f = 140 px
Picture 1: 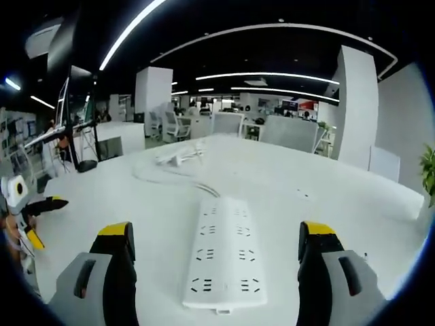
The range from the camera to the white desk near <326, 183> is 15.1 in.
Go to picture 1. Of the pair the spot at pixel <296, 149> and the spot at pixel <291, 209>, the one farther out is the spot at pixel <296, 149>.
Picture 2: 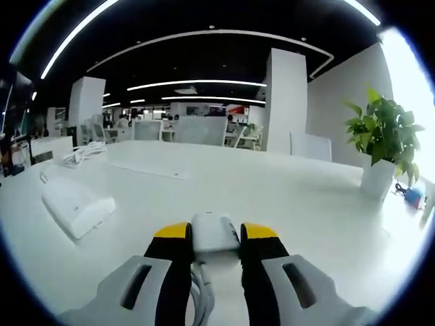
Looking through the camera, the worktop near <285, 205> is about 9.6 in away.
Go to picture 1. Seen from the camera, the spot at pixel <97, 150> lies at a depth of 49.2 in.
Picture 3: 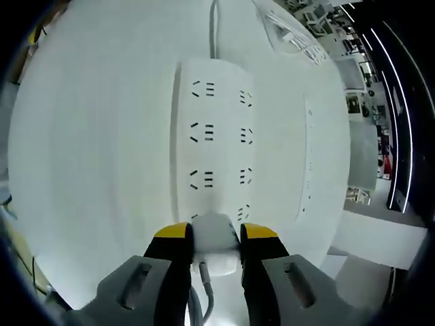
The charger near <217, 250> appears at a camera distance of 3.0 in.
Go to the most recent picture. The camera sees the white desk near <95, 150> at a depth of 4.2 in.
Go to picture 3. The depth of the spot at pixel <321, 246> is 17.6 in.
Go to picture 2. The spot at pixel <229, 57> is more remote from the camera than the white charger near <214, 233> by 99.6 in.
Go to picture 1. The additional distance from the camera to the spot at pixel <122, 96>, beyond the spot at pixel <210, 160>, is 135.6 in.
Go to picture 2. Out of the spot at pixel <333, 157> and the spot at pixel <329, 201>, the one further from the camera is the spot at pixel <333, 157>.
